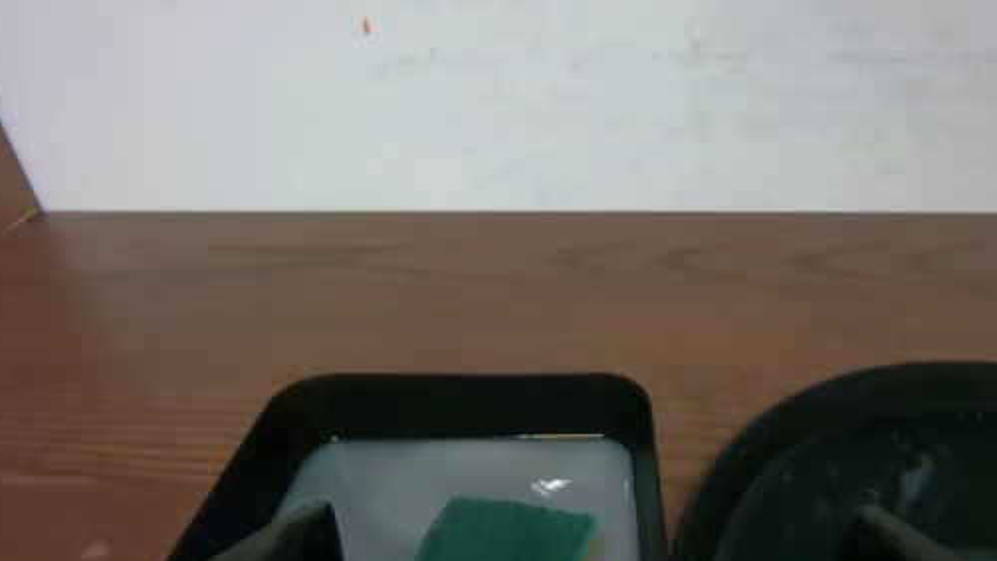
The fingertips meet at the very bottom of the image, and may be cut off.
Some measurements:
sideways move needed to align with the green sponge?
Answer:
Something like 1.4 in left.
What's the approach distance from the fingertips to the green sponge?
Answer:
About 4.4 in.
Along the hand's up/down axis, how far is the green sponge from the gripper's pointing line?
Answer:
Approximately 4.8 in down.
